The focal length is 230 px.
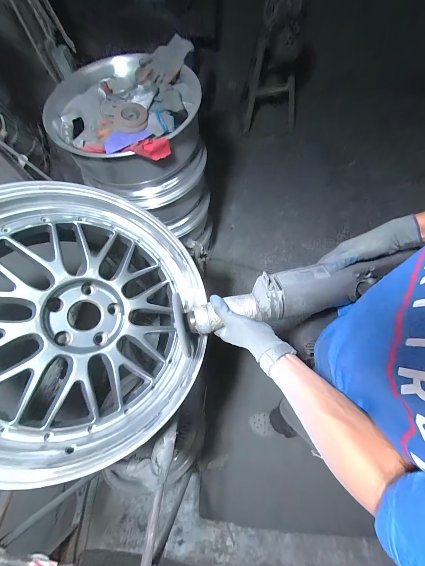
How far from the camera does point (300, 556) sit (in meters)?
0.93

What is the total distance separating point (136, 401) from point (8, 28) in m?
1.10

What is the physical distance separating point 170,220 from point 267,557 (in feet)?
4.68

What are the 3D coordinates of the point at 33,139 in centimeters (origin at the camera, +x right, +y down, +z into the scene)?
(-60.8, -48.7, 78.6)

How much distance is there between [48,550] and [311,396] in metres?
1.24

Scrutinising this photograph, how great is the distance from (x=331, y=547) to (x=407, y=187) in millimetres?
1981

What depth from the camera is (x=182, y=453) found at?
898mm

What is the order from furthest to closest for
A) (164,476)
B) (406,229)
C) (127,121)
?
(127,121) → (164,476) → (406,229)

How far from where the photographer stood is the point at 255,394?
1.26 meters

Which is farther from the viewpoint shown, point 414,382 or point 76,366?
point 76,366

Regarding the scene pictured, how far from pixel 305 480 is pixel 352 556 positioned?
10.44 inches

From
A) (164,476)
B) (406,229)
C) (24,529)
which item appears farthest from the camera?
(24,529)

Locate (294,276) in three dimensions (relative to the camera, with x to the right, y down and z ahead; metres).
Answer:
(0.168, -0.014, 0.476)

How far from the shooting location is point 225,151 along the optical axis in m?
1.72

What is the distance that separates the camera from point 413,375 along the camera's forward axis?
20.5cm

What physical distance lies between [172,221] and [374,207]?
1342mm

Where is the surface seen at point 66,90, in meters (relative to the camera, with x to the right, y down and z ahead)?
(-0.489, -0.646, 0.775)

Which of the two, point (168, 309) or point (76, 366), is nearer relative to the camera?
point (76, 366)

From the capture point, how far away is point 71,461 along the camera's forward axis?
37.2cm

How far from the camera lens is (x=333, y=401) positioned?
332mm

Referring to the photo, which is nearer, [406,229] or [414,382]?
[414,382]

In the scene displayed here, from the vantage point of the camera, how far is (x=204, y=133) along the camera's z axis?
1.63 metres

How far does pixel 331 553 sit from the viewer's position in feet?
3.04
